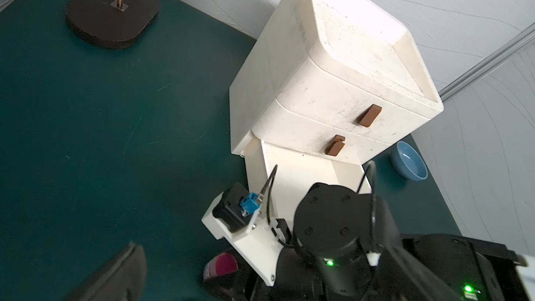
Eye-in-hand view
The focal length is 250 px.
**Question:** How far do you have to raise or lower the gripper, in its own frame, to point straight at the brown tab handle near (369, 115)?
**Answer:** It's 5.9 centimeters down in the gripper's frame.

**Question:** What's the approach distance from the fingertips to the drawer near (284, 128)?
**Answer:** The drawer near (284, 128) is 26.7 centimeters ahead.

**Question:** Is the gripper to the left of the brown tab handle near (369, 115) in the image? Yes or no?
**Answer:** Yes

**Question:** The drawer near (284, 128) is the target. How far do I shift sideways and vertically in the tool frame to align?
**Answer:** It's 3.2 centimeters to the right and 8.9 centimeters down.

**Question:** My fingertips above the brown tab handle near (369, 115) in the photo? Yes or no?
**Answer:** No.

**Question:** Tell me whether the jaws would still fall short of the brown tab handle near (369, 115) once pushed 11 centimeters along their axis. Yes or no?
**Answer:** Yes

